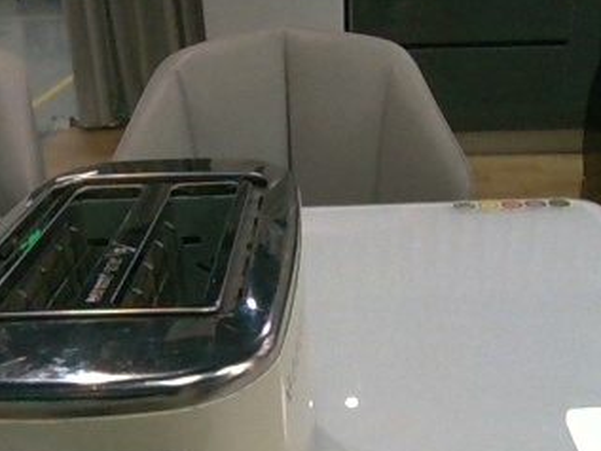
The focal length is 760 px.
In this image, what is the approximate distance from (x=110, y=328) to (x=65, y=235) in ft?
0.44

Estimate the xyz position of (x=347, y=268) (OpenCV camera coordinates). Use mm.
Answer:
(47, 43, 739)

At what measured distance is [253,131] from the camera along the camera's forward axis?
1048 mm

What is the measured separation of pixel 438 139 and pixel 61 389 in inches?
31.64

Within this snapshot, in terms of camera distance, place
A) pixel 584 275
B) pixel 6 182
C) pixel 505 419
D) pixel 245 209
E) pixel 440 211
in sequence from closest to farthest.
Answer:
pixel 245 209
pixel 505 419
pixel 584 275
pixel 440 211
pixel 6 182

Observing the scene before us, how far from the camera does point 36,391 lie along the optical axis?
24.7cm

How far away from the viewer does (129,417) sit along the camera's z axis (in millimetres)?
246

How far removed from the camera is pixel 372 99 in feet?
3.41

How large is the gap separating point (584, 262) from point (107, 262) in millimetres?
538

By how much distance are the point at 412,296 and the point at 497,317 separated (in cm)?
8.1

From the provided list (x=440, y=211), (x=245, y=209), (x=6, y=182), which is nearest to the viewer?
(x=245, y=209)

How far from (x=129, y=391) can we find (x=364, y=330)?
0.40m

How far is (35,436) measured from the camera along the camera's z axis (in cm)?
24.7

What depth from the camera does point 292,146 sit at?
41.60 inches

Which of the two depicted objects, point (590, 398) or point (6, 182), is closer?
point (590, 398)

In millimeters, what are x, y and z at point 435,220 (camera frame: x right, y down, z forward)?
(149, -4, 835)

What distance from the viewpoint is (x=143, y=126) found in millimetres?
977

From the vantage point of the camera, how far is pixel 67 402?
0.24 meters

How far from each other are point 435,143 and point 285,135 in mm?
206

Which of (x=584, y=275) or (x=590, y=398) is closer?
(x=590, y=398)

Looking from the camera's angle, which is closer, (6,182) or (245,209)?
(245,209)

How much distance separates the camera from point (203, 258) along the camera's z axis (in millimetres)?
442

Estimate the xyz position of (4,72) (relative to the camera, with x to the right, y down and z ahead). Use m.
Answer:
(-0.393, -0.200, 1.054)
